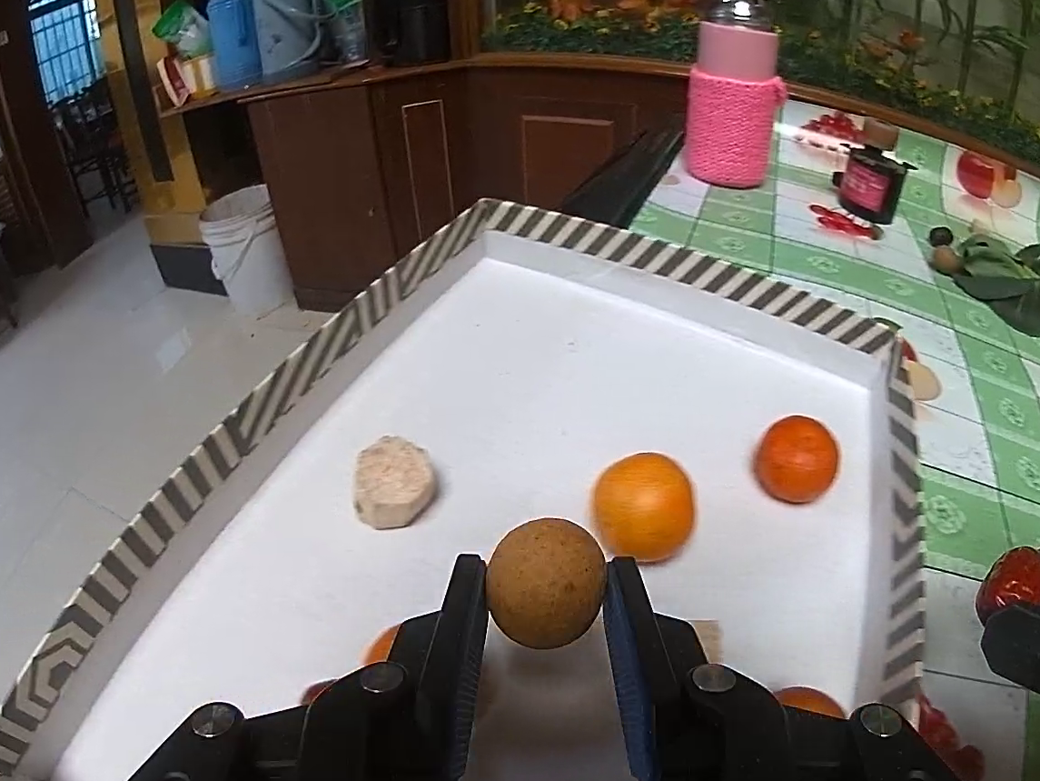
Pushing the dark jar over toward the round brown fruit at (547,567): left or right, camera view?
Answer:
Left.
If x were measured rightward from the left edge, which of the dark jar and the image centre would have the higher x, the centre or the object?
Answer:
The object.
Subtracting the camera distance of the small orange at (799,448) from that of the dark jar, is the result positive or negative?
Answer:
Positive.
